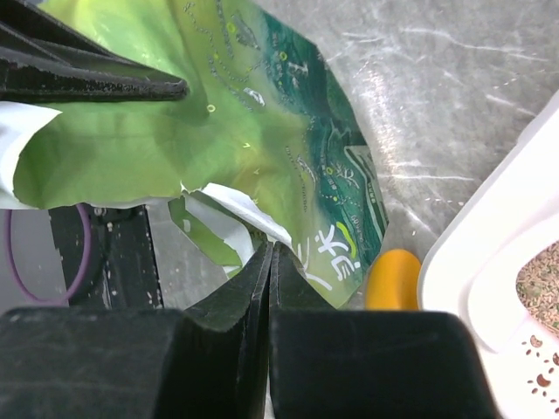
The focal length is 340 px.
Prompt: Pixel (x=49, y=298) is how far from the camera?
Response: 16.0 in.

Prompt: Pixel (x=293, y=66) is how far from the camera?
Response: 8.4 in.

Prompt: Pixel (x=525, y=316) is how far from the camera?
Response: 7.7 in.

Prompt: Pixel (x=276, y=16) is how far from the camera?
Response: 14.1 in.

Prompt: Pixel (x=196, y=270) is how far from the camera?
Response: 14.7 in.

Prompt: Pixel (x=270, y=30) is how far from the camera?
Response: 7.9 in.

